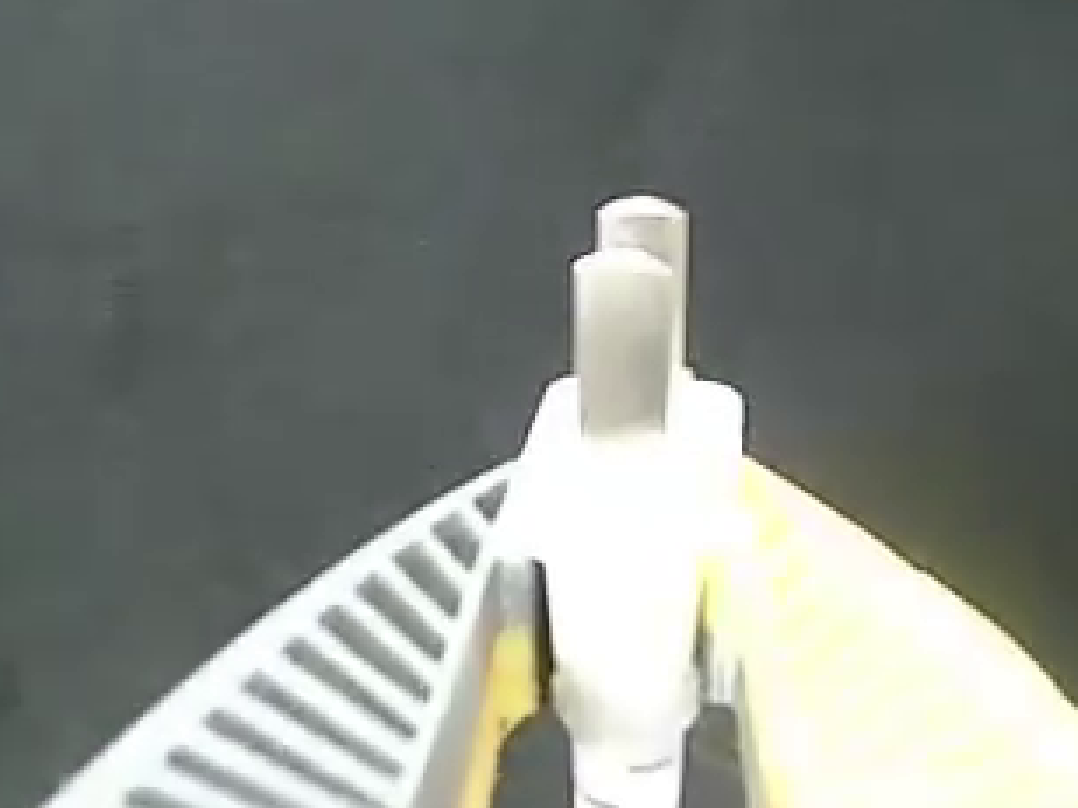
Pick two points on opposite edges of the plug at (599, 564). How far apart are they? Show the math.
True size: about 1.5 cm
Edge pixels: (500, 549), (701, 581)
Apparent size = sqrt((701 - 500)^2 + (581 - 549)^2) = 204 px
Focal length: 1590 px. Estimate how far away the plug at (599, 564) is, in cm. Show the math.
Distance = focal length * true size / apparent size = 1590 * 1.5 / 204 = 11.7 cm
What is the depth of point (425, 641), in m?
0.103
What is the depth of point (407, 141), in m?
0.307
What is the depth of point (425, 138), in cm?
30.8
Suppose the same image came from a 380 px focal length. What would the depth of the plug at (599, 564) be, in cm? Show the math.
Distance = focal length * true size / apparent size = 380 * 1.5 / 204 = 2.8 cm
